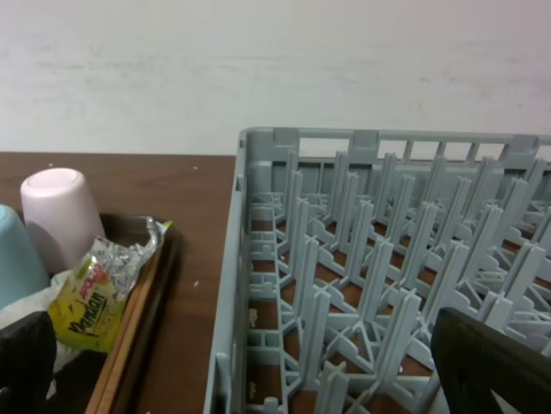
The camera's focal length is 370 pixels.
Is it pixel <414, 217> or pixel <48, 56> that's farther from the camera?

pixel <48, 56>

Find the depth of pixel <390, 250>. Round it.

11 inches

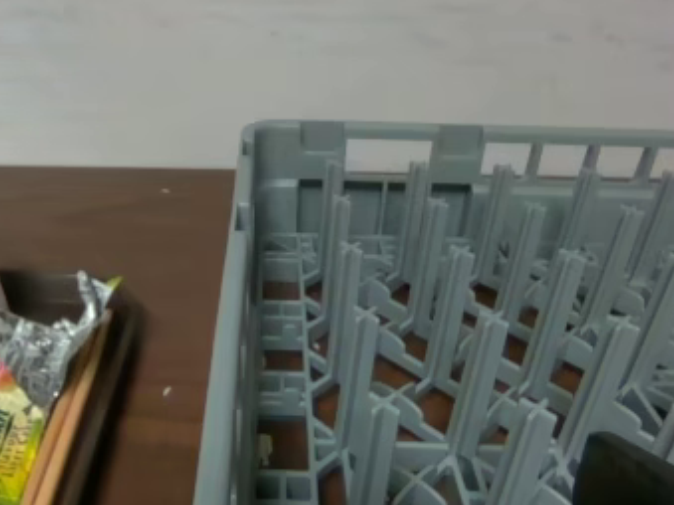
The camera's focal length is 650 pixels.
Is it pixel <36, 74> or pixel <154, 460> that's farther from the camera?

pixel <36, 74>

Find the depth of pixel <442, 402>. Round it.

13 inches

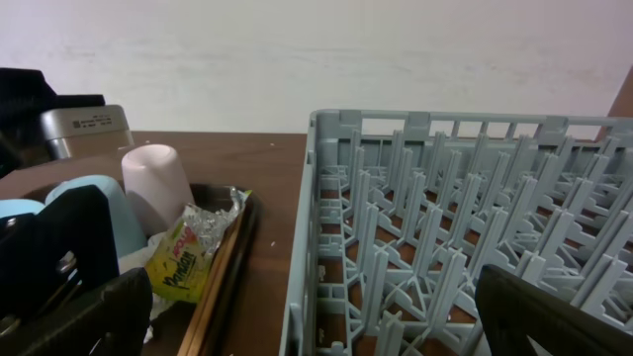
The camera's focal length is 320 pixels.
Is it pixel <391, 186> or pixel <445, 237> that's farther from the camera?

pixel <391, 186>

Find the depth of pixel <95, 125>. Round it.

7 inches

